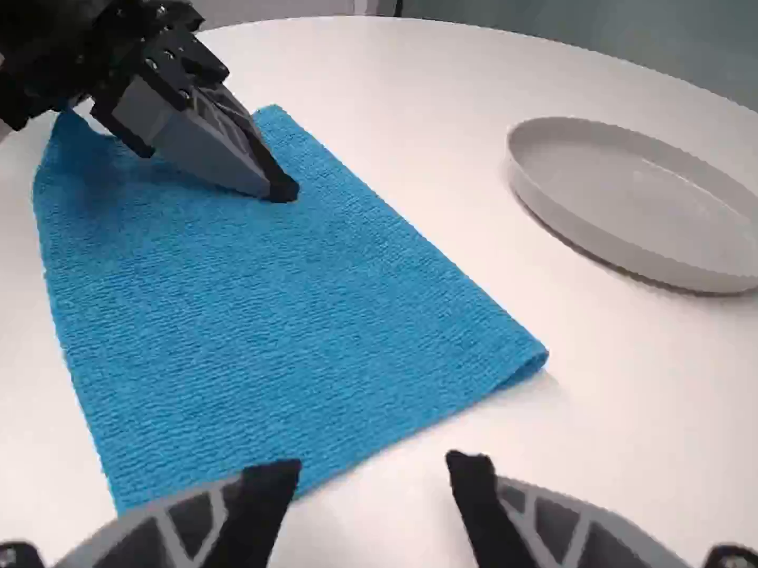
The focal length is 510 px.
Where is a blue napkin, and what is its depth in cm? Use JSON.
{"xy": [231, 329], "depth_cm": 18.6}
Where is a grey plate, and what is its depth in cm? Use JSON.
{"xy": [631, 198], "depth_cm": 32.2}
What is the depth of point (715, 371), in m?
0.212
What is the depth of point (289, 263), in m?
0.216
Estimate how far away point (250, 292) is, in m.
0.201
